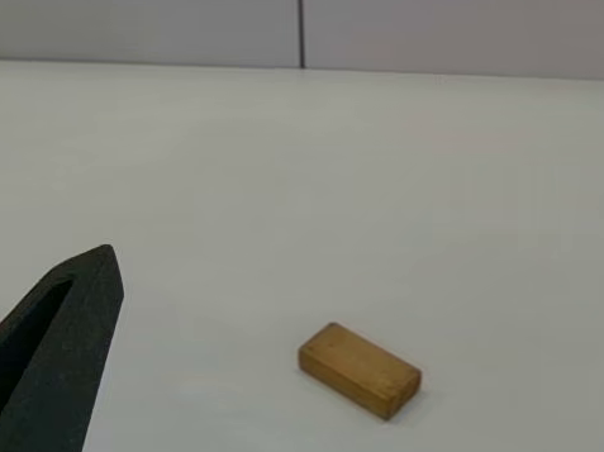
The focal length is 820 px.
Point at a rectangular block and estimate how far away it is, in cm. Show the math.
Pixel: (347, 362)
Endpoints: (308, 342), (409, 398)
Size in the image = √((409 − 308)² + (398 − 342)²) = 115 px
Real size ≈ 6.3 cm
Distance from the camera = focal length × real size / size in the image = 820 × 6.3 / 115 = 44.9 cm
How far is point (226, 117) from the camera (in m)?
0.66
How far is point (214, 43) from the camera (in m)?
0.69
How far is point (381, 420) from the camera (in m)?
0.42
